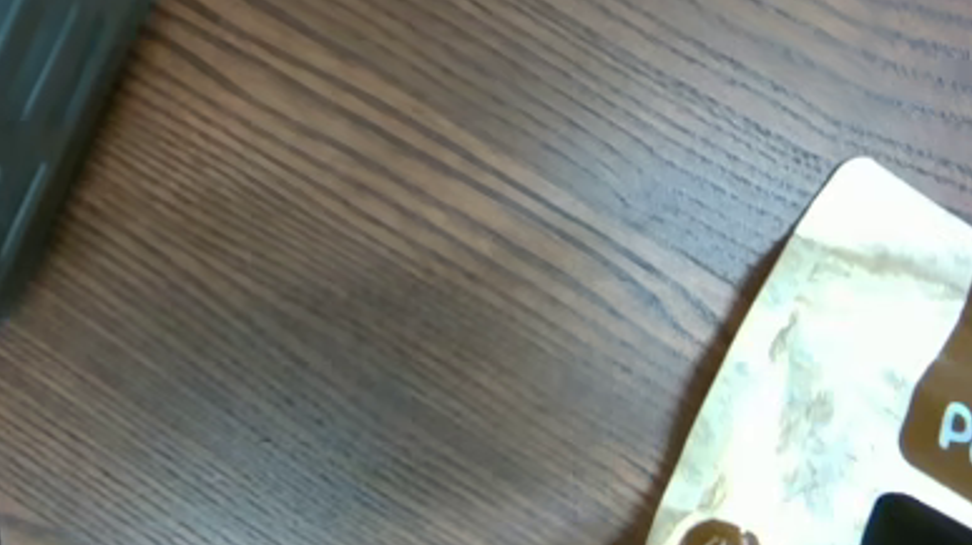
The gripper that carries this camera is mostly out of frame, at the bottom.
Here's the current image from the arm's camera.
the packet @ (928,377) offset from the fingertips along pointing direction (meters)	0.097
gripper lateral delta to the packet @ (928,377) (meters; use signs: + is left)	-0.128
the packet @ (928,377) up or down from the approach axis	down
